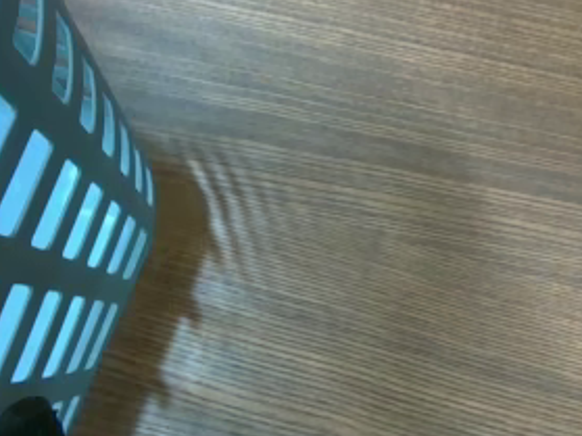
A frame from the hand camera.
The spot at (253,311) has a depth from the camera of 12.9 in.
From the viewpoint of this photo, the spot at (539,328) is 12.2 in away.
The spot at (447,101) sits 13.4 in from the camera.
